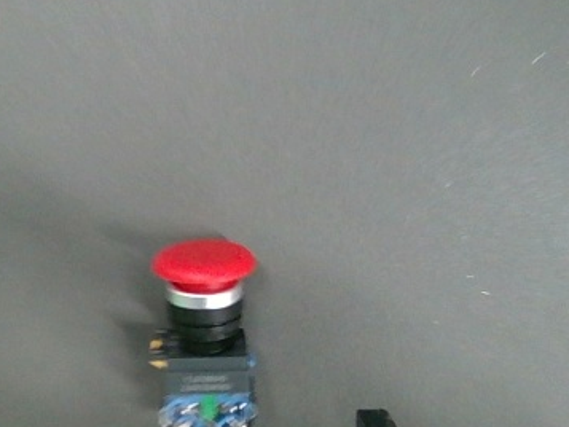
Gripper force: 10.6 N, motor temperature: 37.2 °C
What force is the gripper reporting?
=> The gripper is reporting a force of 10.6 N.
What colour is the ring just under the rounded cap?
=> The ring is silver.
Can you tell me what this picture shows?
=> A red mushroom-shaped push button with a black body lies on a plain grey surface, with a small dark object at the bottom edge.
I'd like the distance from the camera to the red button located at (x=204, y=349). In cm, please. Leave out the unit.
=> 23.0
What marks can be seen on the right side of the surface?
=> A few small, pale scratches or flecks
